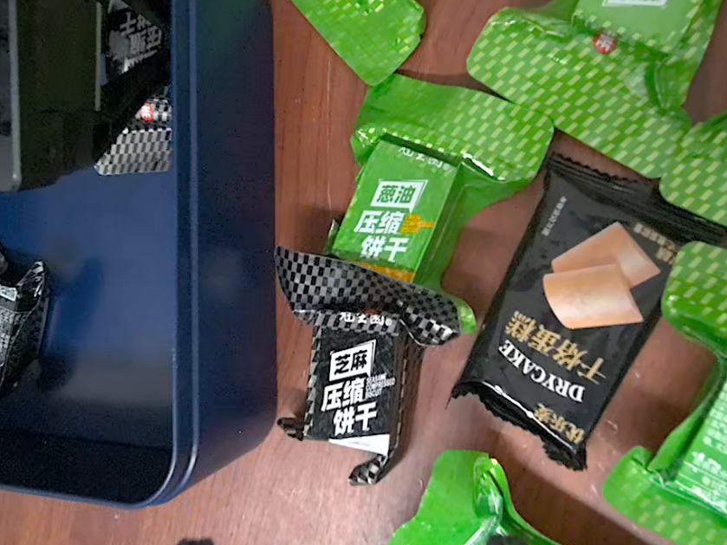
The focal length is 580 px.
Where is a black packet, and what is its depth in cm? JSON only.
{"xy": [546, 373], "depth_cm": 17.7}
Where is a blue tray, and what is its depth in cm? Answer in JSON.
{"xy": [147, 402], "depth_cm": 24.7}
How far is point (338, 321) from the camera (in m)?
0.201
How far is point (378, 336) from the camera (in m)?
0.195
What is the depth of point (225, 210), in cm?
19.5
